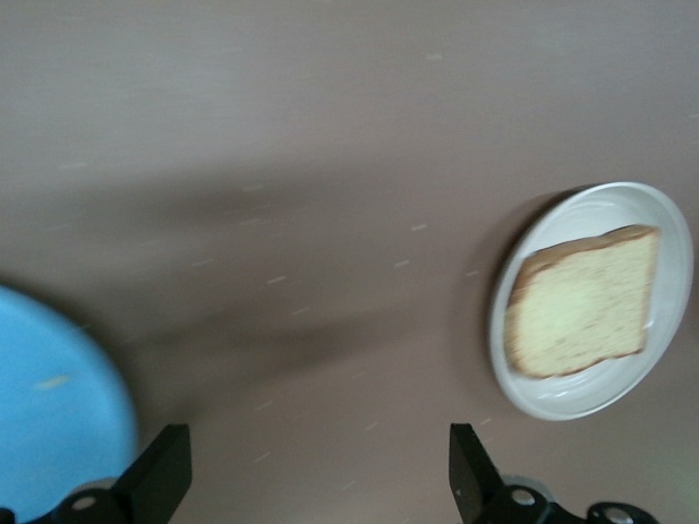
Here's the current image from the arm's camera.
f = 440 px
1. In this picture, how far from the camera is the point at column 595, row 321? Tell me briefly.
Roughly 37.5 cm from the viewpoint.
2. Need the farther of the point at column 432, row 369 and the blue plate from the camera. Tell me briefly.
The point at column 432, row 369, by depth.
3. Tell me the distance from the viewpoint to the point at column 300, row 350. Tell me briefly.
I'd say 30.1 cm.
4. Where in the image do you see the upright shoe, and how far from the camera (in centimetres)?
No upright shoe in view, so I can't say.
